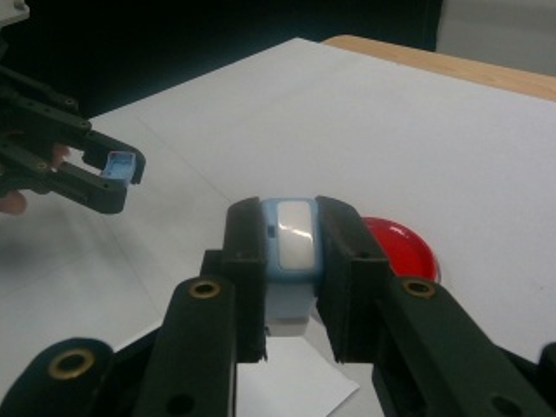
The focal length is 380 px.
Camera-to-surface at [504, 33] range (centimetres)? A rough figure will do.
Answer:
I'd estimate 149cm.
From where this photo was taken, how far away is the surface at [56, 136] (centimetres)? A rough figure will do.
Answer:
The surface at [56, 136] sits about 24cm away.
Work out which of the surface at [449, 117] and the surface at [548, 198] is closer to the camera.
Answer:
Going with the surface at [548, 198].
the depth at the surface at [403, 225] (centimetres)? A rough figure will do.
Answer:
The camera is 27cm from the surface at [403, 225].
Has the surface at [478, 39] got more than 200cm of space between it and the camera? (yes/no)
Answer:
no
Depth of the surface at [259, 301] from the viewer (centimetres)? A rough figure will do.
Answer:
Roughly 8cm from the viewpoint.
